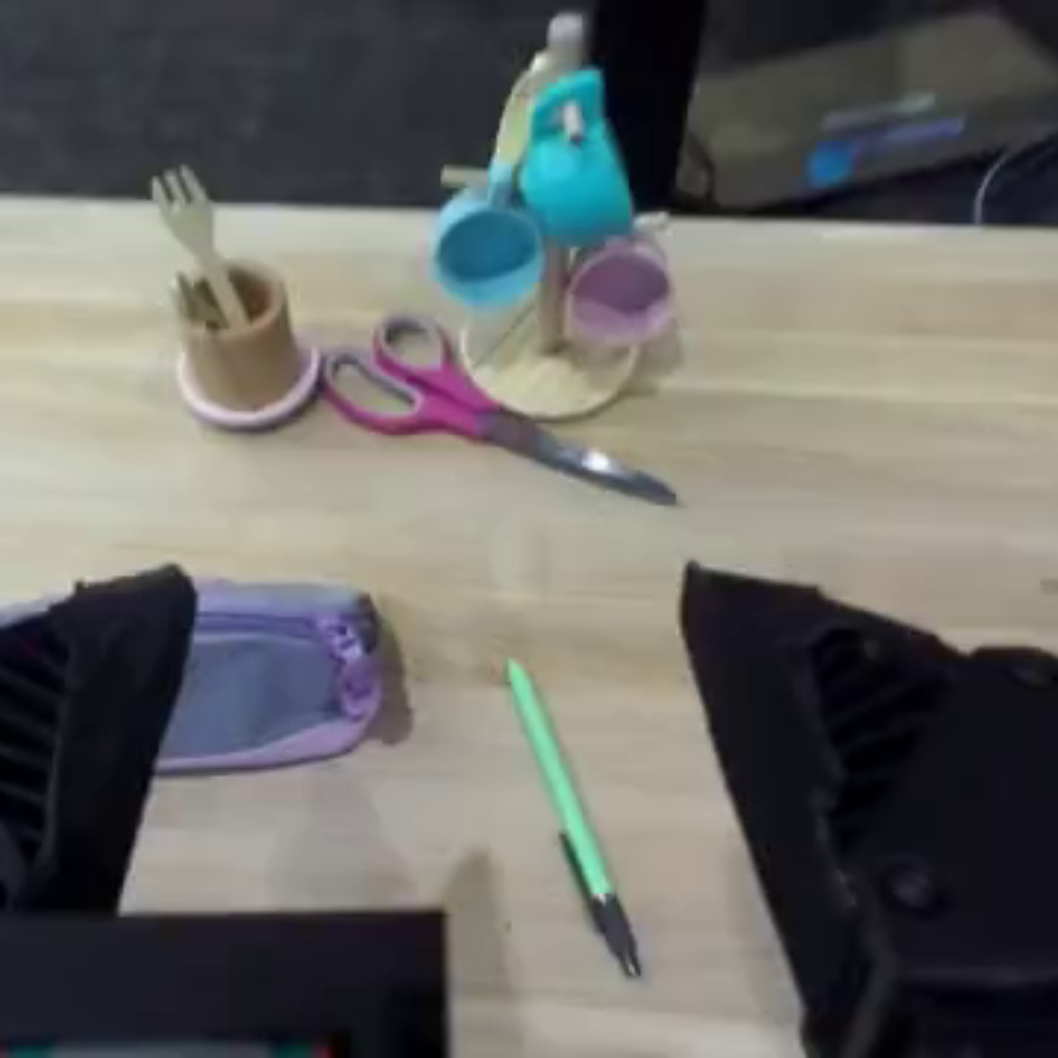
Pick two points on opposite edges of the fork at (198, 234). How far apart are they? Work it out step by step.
Actual span ≈ 8.6 cm
Endpoints: (167, 171), (243, 323)
Span in the image = √((243 − 167)² + (323 − 171)²) = 170 px
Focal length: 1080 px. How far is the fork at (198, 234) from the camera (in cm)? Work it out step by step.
Depth = focal length × actual span / span in the image = 1080 × 8.6 / 170 = 54.6 cm
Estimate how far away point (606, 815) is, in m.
0.483
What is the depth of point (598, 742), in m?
0.500
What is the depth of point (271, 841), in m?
0.484
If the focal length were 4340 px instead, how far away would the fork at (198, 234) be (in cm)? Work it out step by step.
Depth = focal length × actual span / span in the image = 4340 × 8.6 / 170 = 219.6 cm
